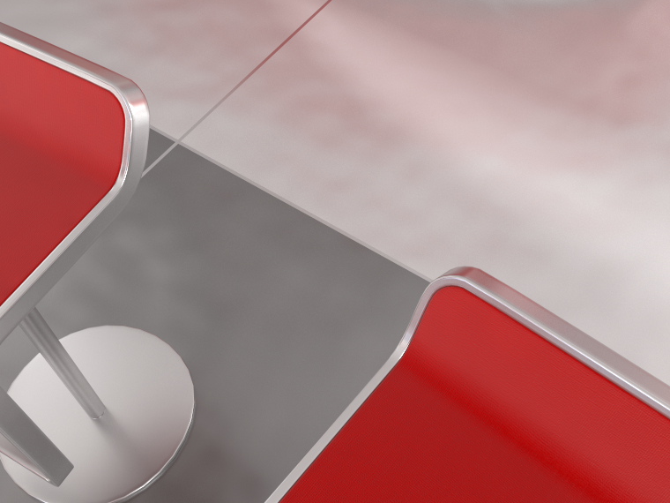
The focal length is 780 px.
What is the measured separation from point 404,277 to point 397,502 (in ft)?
3.49

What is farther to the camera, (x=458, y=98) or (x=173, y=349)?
(x=458, y=98)

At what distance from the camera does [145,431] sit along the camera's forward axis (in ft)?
5.51

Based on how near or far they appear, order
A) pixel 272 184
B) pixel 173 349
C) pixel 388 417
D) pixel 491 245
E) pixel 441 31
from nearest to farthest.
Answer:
1. pixel 388 417
2. pixel 173 349
3. pixel 491 245
4. pixel 272 184
5. pixel 441 31

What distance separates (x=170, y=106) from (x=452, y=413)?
5.19 feet

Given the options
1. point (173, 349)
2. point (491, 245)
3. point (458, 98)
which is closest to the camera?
point (173, 349)

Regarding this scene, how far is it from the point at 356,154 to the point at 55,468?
1.16m

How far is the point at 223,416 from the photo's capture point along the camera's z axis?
1.70 meters

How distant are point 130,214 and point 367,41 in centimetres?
89

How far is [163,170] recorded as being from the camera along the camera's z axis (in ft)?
6.90

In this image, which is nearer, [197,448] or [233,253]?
[197,448]

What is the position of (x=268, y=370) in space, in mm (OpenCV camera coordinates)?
(-149, 266, 1762)

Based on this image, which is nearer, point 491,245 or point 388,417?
point 388,417

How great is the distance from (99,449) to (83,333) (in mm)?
291

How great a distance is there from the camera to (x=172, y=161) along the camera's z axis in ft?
6.96

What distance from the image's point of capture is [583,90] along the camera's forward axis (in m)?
2.22

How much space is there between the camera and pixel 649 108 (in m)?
2.17

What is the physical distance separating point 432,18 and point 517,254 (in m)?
0.90

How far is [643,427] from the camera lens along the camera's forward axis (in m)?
0.80

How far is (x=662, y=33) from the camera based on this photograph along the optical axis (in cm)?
235

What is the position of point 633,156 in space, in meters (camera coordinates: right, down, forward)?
(0.80, -0.26, 2.08)

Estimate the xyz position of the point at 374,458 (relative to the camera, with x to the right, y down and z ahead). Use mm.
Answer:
(44, 233, 879)

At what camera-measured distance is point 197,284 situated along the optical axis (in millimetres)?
1898
